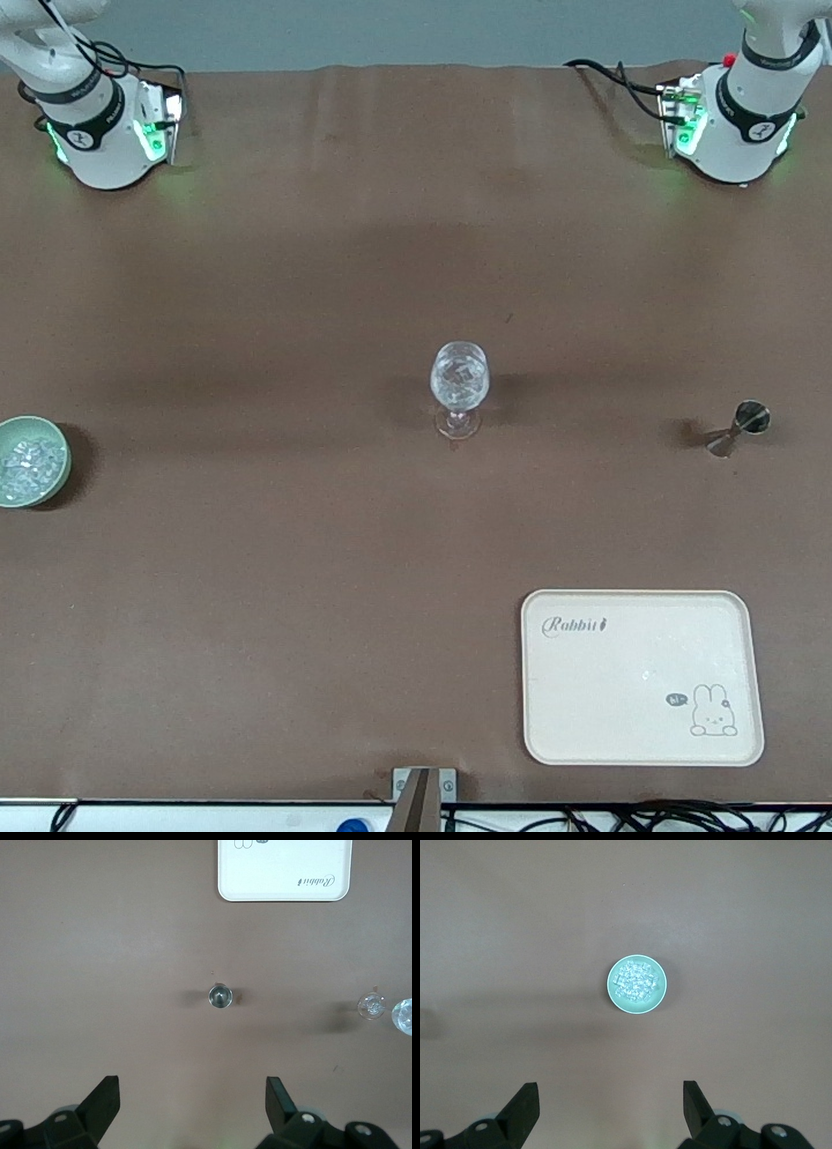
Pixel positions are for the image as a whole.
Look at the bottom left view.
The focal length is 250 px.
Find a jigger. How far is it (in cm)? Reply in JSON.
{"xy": [220, 996], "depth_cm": 52.1}
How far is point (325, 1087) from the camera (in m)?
0.656
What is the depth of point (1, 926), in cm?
60.5
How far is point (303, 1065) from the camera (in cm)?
64.8
